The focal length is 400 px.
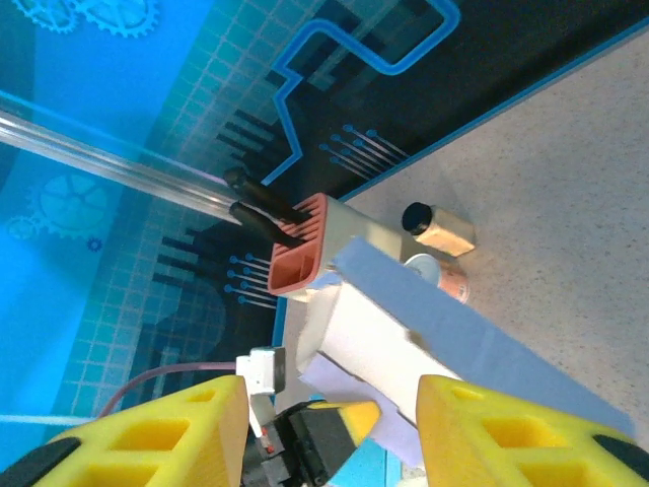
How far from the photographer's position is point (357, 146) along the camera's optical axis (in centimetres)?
73.7

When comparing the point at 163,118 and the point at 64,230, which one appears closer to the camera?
the point at 163,118

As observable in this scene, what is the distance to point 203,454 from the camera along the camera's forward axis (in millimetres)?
64

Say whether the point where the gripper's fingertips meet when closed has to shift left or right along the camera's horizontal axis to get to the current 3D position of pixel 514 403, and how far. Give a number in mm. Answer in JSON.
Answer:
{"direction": "right", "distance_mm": 34}

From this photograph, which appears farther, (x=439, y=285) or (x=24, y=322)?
(x=24, y=322)

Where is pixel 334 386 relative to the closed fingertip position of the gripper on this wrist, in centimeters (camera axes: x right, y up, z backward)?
(0.6, -9.1, -26.8)

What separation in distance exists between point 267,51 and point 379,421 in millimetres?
501

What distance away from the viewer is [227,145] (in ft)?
2.547

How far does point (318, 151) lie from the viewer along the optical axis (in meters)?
0.763

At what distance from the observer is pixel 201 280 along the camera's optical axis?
2.970ft

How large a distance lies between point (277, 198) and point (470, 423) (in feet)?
1.493

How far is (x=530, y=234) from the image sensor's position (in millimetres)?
486

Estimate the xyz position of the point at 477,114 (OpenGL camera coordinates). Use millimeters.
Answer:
(240, 212, -626)

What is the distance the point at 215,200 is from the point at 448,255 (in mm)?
594

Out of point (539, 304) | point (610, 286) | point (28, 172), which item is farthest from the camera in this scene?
point (28, 172)

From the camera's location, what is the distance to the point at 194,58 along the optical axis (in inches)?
23.06

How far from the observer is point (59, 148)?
2.554 ft

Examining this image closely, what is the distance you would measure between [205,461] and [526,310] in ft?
1.555

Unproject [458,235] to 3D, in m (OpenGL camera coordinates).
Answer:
(0.177, 0.016, -0.528)

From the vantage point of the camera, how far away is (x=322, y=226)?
50.6 centimetres

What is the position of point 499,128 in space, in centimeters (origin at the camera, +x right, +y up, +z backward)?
(25.3, 17.4, -57.6)

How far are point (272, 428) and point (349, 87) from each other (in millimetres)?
491

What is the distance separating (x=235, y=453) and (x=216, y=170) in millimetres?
835

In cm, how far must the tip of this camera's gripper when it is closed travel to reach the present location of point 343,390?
28.3

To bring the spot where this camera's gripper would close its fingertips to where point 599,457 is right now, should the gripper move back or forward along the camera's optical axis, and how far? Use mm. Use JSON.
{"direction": "back", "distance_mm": 36}

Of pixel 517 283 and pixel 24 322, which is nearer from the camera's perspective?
pixel 517 283

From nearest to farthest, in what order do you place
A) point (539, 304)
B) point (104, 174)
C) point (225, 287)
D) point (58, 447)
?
point (58, 447)
point (539, 304)
point (104, 174)
point (225, 287)
